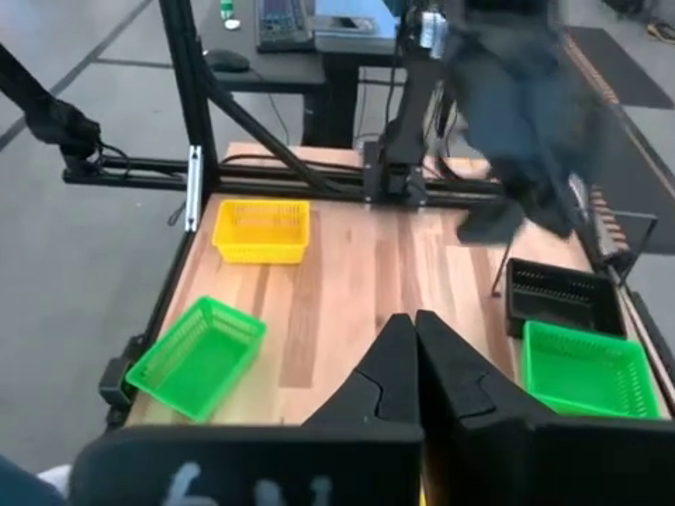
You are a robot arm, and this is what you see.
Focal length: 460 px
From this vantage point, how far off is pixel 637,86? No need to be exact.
I'd estimate 11 feet.
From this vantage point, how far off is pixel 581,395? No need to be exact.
I'd estimate 2 feet.
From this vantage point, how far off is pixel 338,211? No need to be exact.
I'd estimate 3 feet.
